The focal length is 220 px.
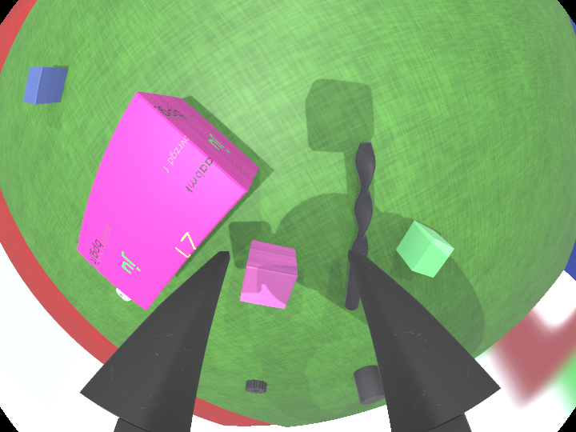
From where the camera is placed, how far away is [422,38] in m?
0.091

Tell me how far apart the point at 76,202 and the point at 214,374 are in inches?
11.47

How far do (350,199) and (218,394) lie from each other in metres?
0.415

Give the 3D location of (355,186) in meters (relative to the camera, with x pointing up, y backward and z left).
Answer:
(0.019, -0.136, -0.045)

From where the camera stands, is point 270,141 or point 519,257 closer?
point 270,141

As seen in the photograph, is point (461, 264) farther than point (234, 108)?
Yes

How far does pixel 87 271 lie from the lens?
166 millimetres

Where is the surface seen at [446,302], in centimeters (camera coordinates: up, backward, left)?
(-10.4, -19.7, -19.3)

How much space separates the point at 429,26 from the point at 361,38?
0.061 m

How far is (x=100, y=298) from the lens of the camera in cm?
18.4

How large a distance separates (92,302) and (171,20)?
1.079ft

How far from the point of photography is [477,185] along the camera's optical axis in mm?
136

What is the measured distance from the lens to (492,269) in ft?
0.599

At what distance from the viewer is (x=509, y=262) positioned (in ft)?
0.600

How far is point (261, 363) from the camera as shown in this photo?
0.228 meters

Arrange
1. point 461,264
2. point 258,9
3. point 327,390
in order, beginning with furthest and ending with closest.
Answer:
point 327,390 > point 461,264 > point 258,9

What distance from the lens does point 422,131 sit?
0.120m

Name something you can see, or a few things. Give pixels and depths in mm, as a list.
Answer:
- box (159, 194): 83 mm
- block (269, 274): 124 mm
- gear (255, 386): 243 mm
- cylinder (369, 385): 217 mm
